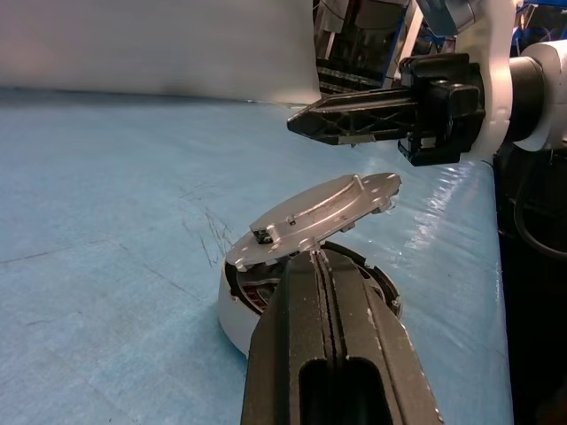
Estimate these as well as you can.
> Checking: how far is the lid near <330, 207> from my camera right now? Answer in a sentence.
The camera is separated from the lid near <330, 207> by 13.9 cm.
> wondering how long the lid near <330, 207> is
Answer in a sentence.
The estimate for the length of the lid near <330, 207> is 8.2 cm.
